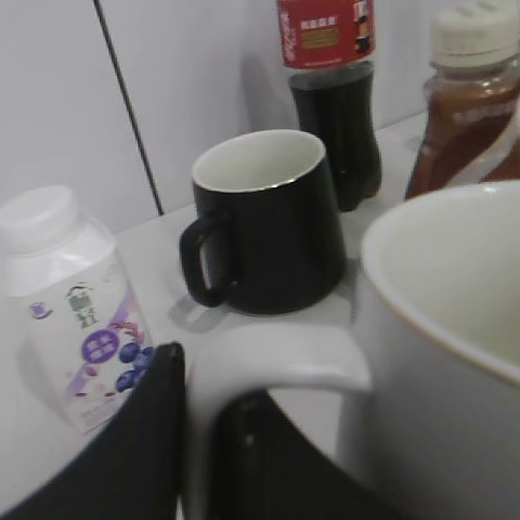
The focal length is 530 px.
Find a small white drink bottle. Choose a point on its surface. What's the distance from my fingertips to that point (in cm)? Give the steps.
Where the fingertips would meet: at (195, 382), depth ≈ 12.0 cm
Small white drink bottle: at (73, 302), depth ≈ 24.8 cm
Ahead = object depth - fingertip depth = 24.8 - 12.0 = 12.8 cm
Right of the fingertips ≈ -5.5 cm
Down from the fingertips ≈ -0.3 cm
Distance = √(ahead² + right² + down²) = √(12.8² + (-5.5)² + (-0.3)²) = 13.9 cm
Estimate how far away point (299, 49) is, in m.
0.350
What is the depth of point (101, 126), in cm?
41.7
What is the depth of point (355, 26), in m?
0.336
